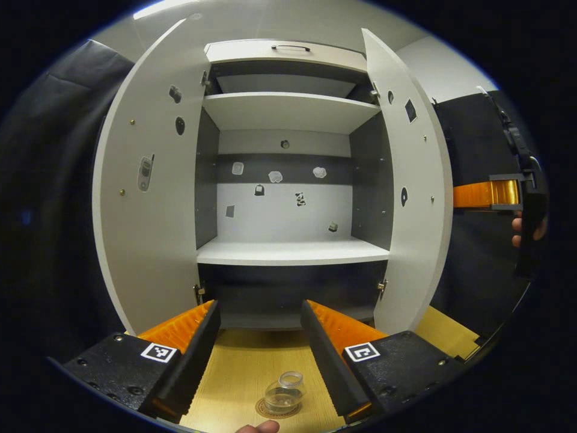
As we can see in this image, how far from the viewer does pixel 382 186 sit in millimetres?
480

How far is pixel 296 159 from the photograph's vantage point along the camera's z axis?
2.143 ft

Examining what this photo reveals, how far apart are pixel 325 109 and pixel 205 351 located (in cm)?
61.4

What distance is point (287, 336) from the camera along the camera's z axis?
19.50 inches

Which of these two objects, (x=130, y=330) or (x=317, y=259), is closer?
(x=130, y=330)

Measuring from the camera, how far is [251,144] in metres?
0.631

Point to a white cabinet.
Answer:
[291,108]

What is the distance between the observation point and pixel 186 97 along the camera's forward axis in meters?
0.265

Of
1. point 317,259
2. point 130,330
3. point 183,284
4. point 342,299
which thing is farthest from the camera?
point 342,299

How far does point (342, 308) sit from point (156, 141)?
0.592 m

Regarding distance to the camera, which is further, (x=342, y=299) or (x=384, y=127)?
(x=342, y=299)

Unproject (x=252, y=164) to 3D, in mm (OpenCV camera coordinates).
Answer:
(-122, -205, 634)

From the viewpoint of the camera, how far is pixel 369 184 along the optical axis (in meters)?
0.557

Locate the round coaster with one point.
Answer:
(265, 413)

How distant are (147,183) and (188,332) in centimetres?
21.1

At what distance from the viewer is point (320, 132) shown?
2.167ft

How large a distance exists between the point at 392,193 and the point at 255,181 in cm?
43.4

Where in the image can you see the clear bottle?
(284, 392)

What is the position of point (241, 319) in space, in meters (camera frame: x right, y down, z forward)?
(-0.109, 0.292, 0.408)

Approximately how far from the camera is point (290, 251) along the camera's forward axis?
1.496ft
